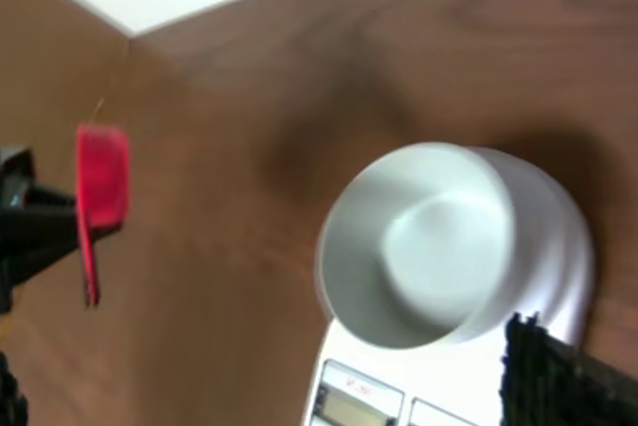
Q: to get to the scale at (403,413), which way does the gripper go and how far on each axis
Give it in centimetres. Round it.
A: 10 cm right, then 18 cm down, then 17 cm forward
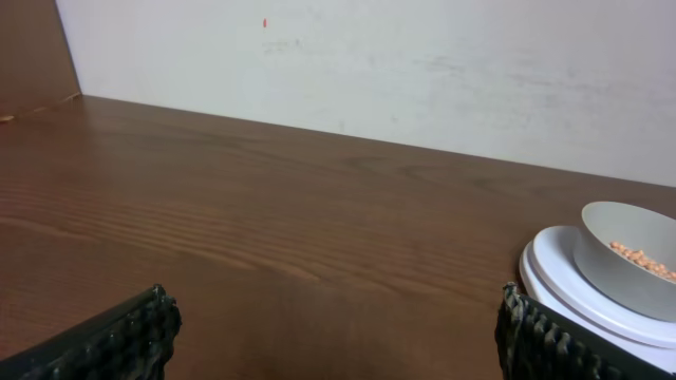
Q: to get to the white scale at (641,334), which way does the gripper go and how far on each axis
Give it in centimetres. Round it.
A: 23 cm right, then 14 cm down, then 12 cm forward
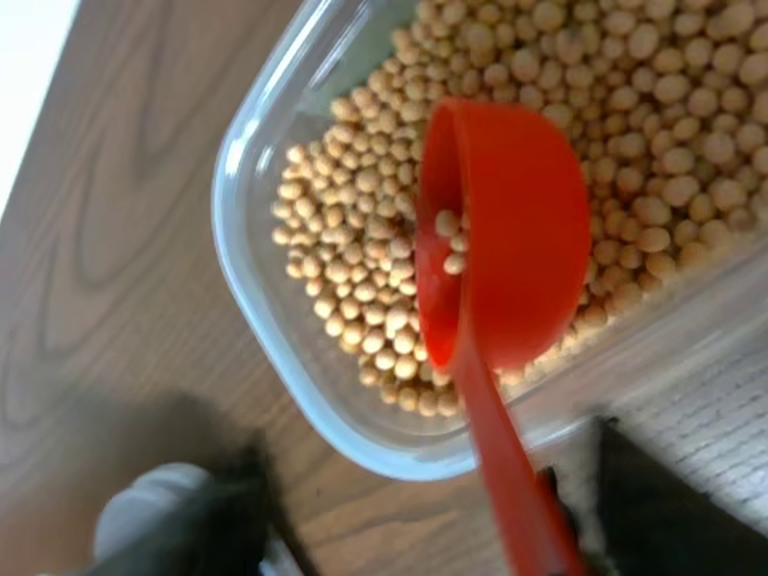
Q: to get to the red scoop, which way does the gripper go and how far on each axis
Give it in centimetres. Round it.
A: 1 cm right, then 5 cm up, then 2 cm forward
